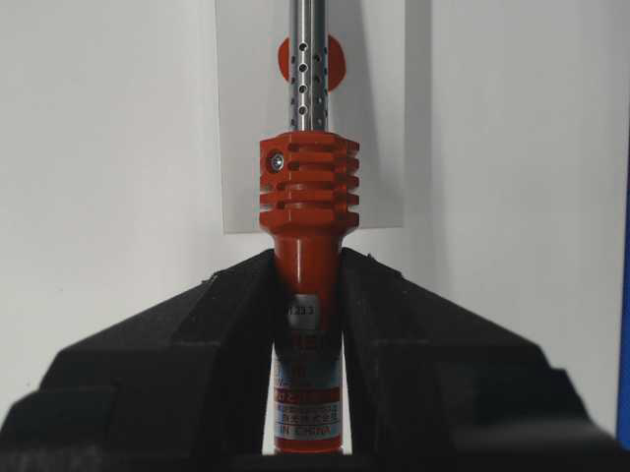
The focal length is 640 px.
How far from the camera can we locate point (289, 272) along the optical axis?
5.83 inches

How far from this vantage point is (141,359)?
0.08 m

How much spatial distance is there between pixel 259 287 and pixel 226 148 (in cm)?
7.6

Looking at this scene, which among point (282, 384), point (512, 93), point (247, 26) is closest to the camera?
point (282, 384)

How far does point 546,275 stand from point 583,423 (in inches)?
6.36

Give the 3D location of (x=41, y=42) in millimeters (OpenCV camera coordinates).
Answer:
(-80, -60, 189)

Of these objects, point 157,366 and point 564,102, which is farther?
point 564,102

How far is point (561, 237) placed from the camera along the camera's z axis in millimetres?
219

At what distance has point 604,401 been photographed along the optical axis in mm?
231

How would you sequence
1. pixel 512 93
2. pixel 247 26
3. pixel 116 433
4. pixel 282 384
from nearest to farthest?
pixel 116 433 < pixel 282 384 < pixel 247 26 < pixel 512 93

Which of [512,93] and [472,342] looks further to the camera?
[512,93]

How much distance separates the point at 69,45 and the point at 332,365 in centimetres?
12.4

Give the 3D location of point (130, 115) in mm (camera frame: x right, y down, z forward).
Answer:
(-55, -40, 195)

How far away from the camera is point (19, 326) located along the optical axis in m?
0.20

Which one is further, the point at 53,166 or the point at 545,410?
the point at 53,166

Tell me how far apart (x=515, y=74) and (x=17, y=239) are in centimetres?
16.6

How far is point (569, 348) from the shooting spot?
0.740 feet

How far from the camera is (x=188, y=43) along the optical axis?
194mm

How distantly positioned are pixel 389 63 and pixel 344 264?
2.94 inches

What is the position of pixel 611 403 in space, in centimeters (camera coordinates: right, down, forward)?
(10.9, 5.8, 23.2)

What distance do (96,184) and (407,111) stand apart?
0.10 metres

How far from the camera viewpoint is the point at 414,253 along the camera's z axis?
8.37 inches

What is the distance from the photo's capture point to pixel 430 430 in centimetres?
6.8
